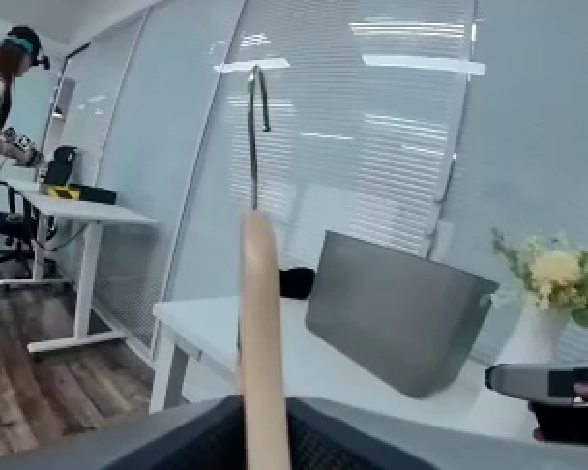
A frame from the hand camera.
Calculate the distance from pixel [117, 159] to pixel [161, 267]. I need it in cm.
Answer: Roughly 95.7 cm.
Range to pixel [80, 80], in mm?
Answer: Roughly 2472 mm.
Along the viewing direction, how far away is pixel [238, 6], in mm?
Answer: Roughly 1411 mm.
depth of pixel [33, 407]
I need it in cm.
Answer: Roughly 82.1 cm.
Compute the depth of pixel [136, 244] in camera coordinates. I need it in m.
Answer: Roughly 1.616 m.
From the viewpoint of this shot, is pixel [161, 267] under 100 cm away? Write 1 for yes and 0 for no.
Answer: 0
